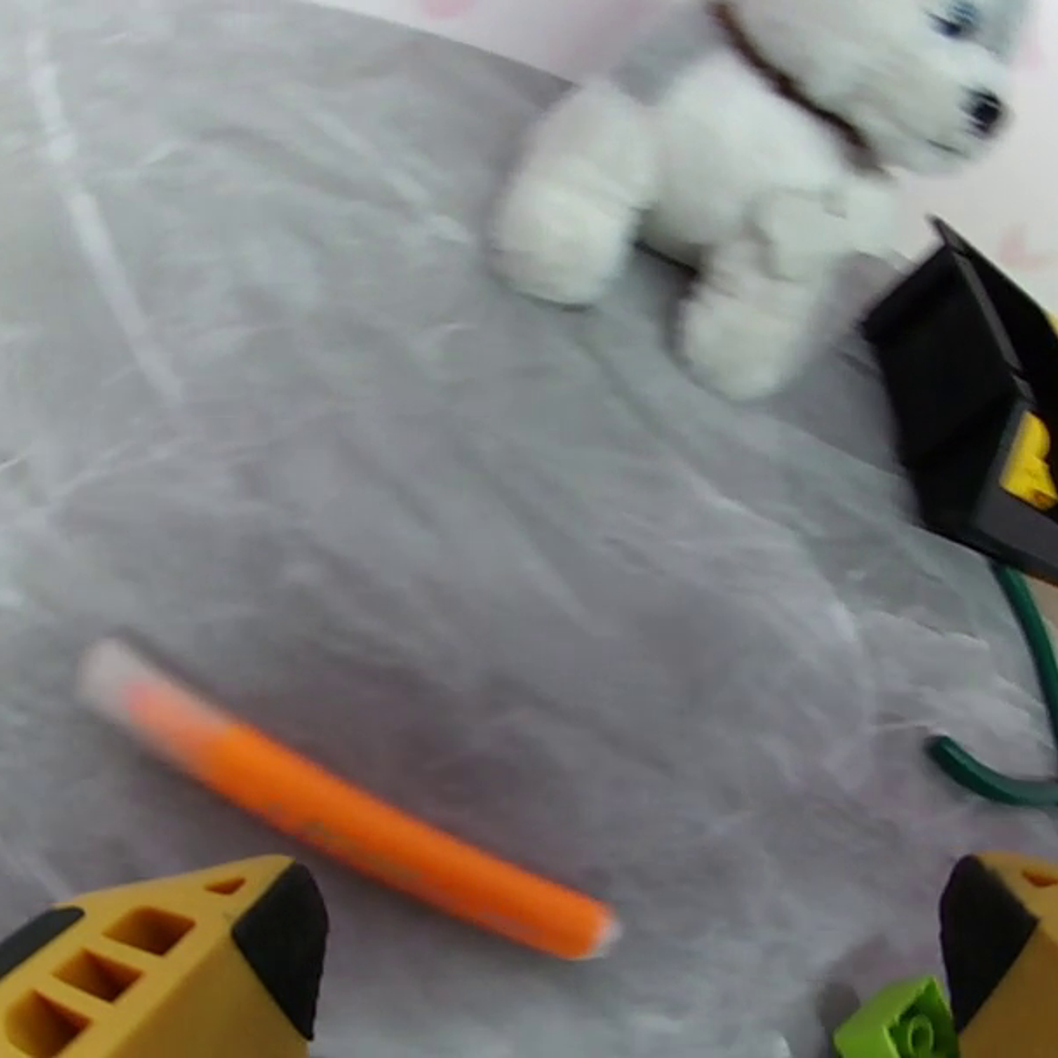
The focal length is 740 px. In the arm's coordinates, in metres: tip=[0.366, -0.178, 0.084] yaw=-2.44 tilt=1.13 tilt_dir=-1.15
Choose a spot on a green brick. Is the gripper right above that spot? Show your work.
Green brick: pixel (900, 1024)
Where the gripper would land: (484, 919)
Offset right in the picture ≈ 0.122 m
Offset up in the picture ≈ -0.035 m
Picture right, in the arm's axes = (cos(yaw), sin(yaw)) = (cos(-2.44), sin(-2.44)) = (-0.764, -0.645)
Picture up, in the arm's axes = (-sin(yaw), cos(yaw)) = (0.645, -0.764)
Move = offset right × picture right + offset up × picture up = 0.122 × (-0.764, -0.645) + (-0.035) × (0.645, -0.764) = (-0.116, -0.052) m
Target = tip + move = (0.366, -0.178) + (-0.116, -0.052) = (0.250, -0.230) m
Length of the move = √((-0.116)² + (-0.052)²) = 0.127 m
Lined up (within 0.02 m)? 0.127 ≥ 0.02, so no
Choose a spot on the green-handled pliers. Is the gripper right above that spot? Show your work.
Green-handled pliers: pixel (1053, 693)
Where the gripper would land: (484, 919)
Offset right in the picture ≈ 0.284 m
Offset up in the picture ≈ 0.103 m
Picture right, in the arm's axes = (cos(yaw), sin(yaw)) = (cos(-2.44), sin(-2.44)) = (-0.764, -0.645)
Picture up, in the arm's axes = (-sin(yaw), cos(yaw)) = (0.645, -0.764)
Move = offset right × picture right + offset up × picture up = 0.284 × (-0.764, -0.645) + 0.103 × (0.645, -0.764) = (-0.151, -0.262) m
Target = tip + move = (0.366, -0.178) + (-0.151, -0.262) = (0.215, -0.440) m
Length of the move = √((-0.151)² + (-0.262)²) = 0.302 m
Lined up (within 0.02 m)? 0.302 ≥ 0.02, so no
